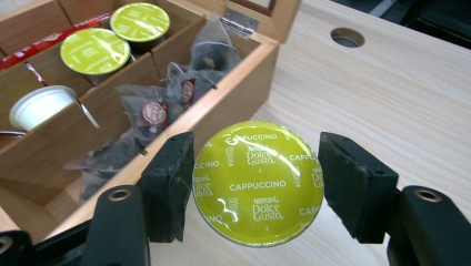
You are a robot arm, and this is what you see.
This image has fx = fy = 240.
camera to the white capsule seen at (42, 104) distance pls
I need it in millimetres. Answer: 191 mm.
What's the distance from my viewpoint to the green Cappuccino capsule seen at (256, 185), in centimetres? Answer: 8.6 cm.
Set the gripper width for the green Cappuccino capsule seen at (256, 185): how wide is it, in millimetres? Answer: 47 mm.
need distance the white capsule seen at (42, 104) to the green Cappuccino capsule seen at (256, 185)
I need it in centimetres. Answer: 19.7 cm.
